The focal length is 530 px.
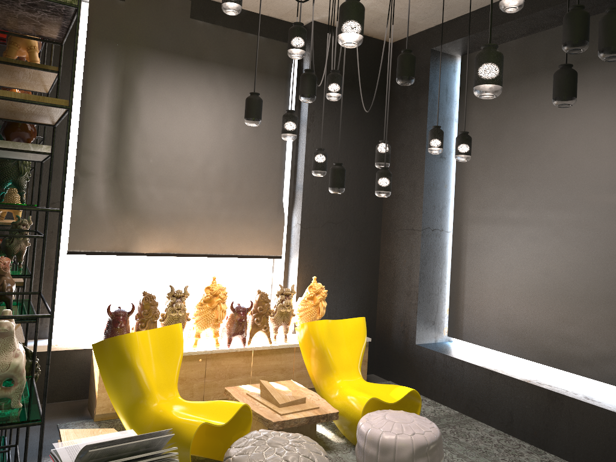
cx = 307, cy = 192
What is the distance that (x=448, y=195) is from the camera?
5930 millimetres

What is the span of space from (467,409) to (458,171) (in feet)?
8.05

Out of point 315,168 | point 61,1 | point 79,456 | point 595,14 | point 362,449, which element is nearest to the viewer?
point 61,1

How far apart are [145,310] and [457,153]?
284 cm

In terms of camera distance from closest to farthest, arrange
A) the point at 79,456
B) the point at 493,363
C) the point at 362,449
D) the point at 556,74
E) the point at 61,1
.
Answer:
the point at 61,1
the point at 79,456
the point at 556,74
the point at 362,449
the point at 493,363

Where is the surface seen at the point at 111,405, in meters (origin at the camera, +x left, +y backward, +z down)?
(1.61, -4.35, 1.74)

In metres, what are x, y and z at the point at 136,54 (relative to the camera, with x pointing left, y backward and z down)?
(1.64, -5.07, -1.31)

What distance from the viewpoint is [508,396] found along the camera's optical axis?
15.2ft

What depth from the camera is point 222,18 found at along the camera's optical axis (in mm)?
5540

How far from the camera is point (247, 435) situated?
133 inches

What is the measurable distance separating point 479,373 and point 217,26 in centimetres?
427

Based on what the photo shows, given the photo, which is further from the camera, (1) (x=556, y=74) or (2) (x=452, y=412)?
(2) (x=452, y=412)

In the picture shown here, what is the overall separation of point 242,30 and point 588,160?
3594 millimetres

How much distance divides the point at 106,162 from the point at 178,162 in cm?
68

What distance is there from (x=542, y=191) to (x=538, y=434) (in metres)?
2.10

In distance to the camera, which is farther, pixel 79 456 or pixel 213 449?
pixel 213 449

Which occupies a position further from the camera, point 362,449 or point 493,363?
point 493,363

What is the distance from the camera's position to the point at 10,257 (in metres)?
2.69

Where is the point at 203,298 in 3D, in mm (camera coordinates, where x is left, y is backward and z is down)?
(925, -4717, 942)

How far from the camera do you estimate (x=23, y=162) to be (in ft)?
8.65

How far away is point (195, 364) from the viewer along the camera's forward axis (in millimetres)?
4716

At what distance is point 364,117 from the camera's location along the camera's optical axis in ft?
20.3

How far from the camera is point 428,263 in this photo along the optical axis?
18.9ft
